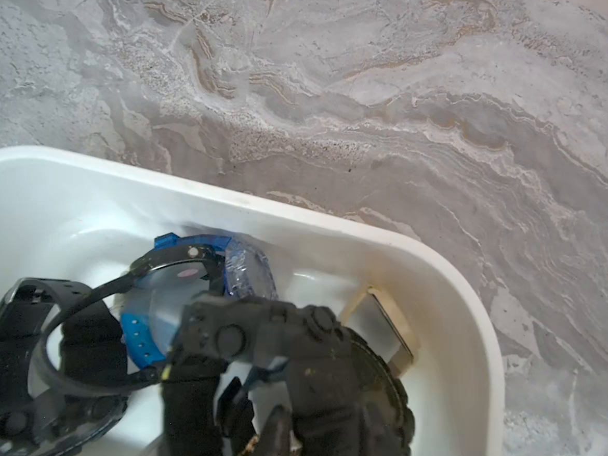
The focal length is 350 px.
The gripper, to aim squarely at the white storage box at pixel (31, 211), must move in the image up.
The sideways correction needed to align the end effector with the white storage box at pixel (31, 211) is 14.5 cm left.
The gripper's remaining advance to be level with the white storage box at pixel (31, 211) is 9.1 cm.
